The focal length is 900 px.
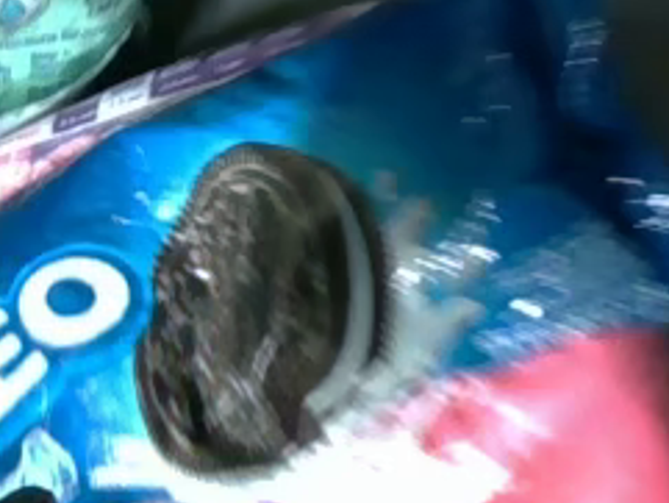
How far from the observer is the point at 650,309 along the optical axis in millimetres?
137

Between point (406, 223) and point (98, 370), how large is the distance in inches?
2.03

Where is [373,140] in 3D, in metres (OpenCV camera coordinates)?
(0.006, -0.016, 0.132)

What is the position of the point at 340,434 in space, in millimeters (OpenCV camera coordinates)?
(1, 28, 141)

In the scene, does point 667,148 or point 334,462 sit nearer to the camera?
point 334,462

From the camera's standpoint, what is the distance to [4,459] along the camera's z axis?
0.145m

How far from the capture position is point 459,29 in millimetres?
134

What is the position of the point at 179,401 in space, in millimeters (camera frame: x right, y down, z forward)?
(-23, 22, 138)

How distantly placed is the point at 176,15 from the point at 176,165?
77 mm

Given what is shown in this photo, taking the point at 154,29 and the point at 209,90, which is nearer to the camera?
the point at 209,90

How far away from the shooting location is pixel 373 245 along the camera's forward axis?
132 mm

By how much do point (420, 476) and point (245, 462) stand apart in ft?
0.092

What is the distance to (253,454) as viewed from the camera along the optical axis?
139 millimetres

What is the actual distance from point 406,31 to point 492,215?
31 millimetres

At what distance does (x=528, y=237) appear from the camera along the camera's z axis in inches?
5.25

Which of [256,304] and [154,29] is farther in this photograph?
[154,29]

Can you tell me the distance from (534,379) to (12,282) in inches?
3.22

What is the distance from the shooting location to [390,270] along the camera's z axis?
0.133m

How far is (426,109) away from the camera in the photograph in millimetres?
132

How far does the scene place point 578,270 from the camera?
0.135 m

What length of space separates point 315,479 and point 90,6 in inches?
3.41
